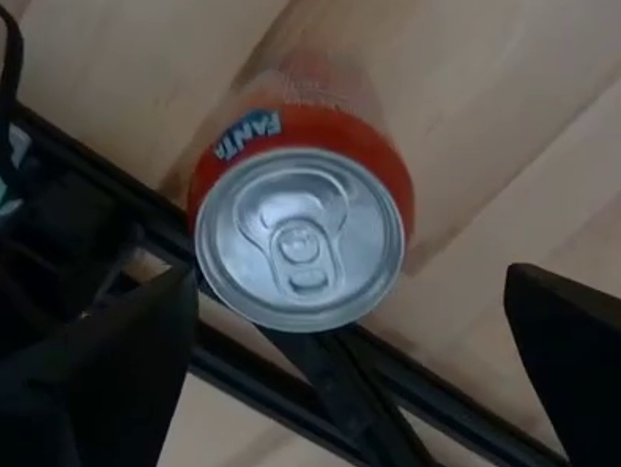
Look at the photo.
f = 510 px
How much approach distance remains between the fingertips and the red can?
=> 2.2cm.
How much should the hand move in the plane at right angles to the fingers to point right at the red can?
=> 1.0cm left, 0.9cm up.
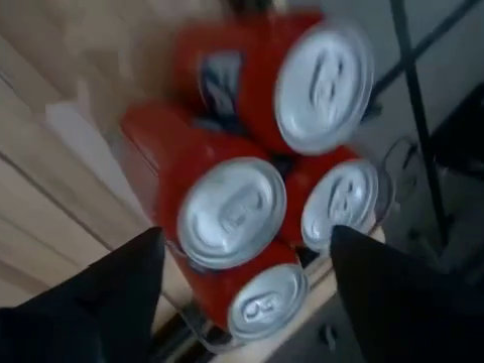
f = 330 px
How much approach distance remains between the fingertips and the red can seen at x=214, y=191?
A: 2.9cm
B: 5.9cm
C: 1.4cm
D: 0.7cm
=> A
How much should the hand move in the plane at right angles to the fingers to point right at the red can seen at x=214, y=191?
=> 0.8cm left, 0.5cm up.
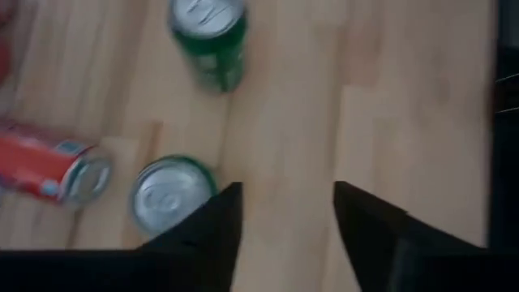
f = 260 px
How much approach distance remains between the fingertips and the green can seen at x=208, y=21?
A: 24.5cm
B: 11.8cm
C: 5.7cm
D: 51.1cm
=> B
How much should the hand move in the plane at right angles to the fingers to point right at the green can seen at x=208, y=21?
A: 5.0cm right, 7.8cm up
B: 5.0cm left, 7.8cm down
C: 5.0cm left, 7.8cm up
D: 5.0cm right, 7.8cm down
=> C
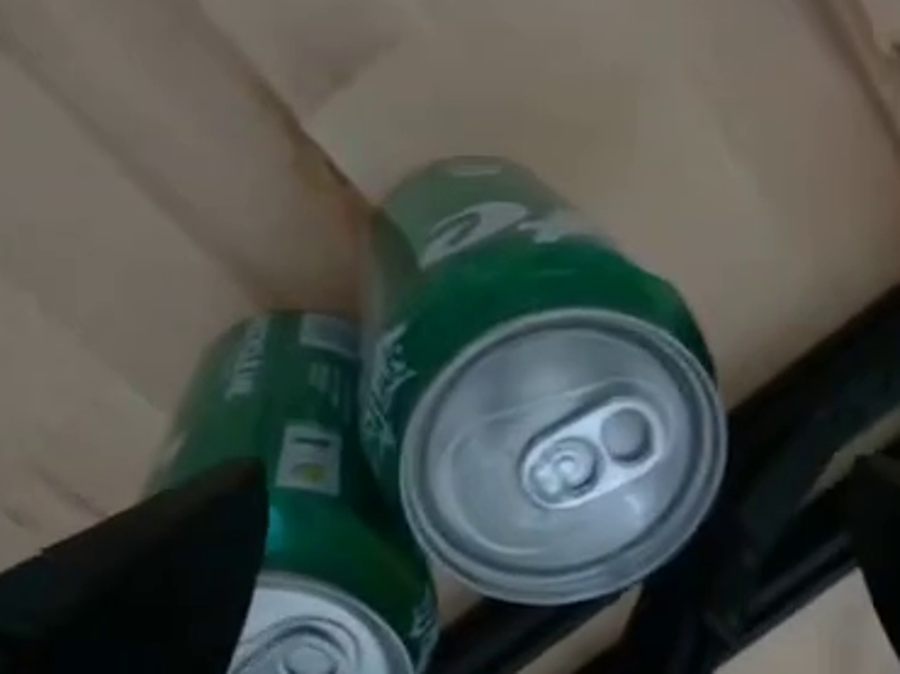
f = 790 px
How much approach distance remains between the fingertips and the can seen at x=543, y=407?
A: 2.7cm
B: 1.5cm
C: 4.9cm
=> B
